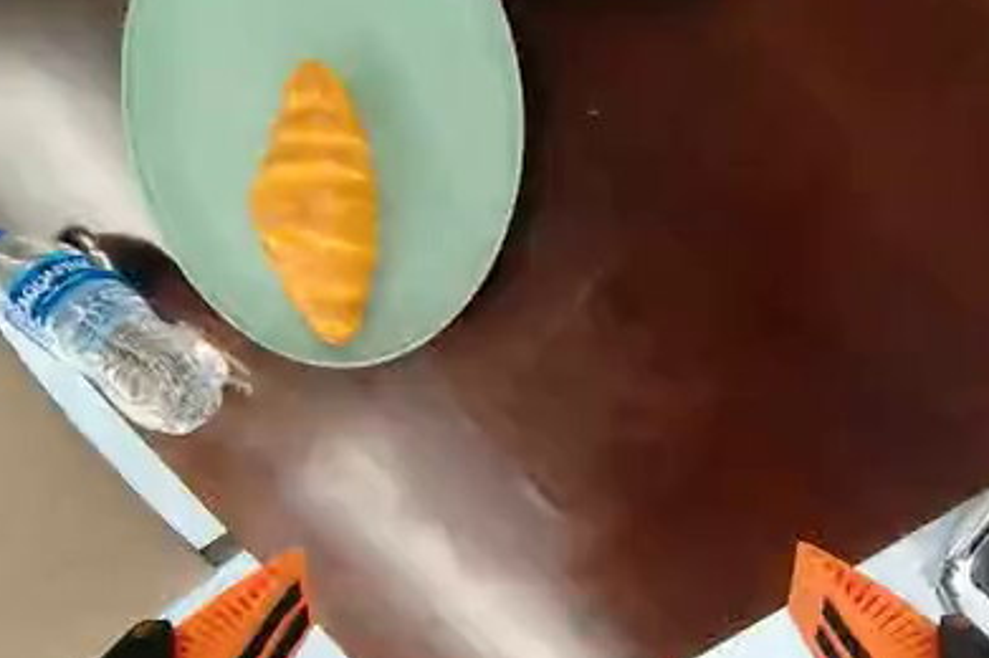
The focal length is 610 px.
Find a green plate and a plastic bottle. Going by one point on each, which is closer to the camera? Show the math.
Green plate: pixel (446, 74), depth ≈ 30.6 cm
Plastic bottle: pixel (99, 322), depth ≈ 38.2 cm
Comparison: 30.6 < 38.2
Answer: green plate
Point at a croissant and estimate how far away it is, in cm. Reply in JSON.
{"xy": [317, 203], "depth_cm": 31.1}
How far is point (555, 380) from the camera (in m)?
0.346
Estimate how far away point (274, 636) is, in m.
0.157
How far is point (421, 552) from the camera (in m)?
0.415
